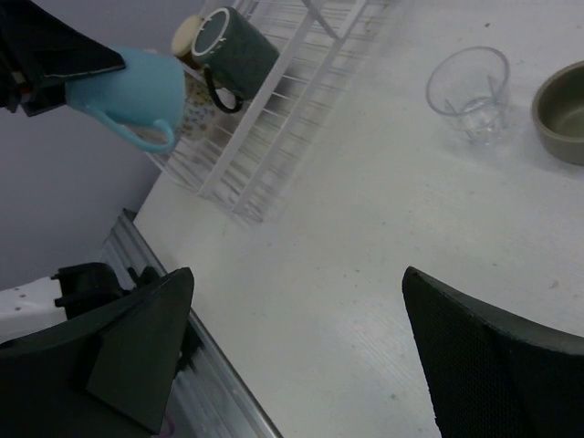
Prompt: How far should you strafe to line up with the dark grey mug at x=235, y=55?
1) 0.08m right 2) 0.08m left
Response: 2)

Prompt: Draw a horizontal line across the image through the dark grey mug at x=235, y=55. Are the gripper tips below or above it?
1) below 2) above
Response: 1)

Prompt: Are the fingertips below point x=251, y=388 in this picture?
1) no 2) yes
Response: 1)

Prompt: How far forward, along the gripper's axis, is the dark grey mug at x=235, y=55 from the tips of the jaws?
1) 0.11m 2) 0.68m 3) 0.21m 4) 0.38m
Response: 4)

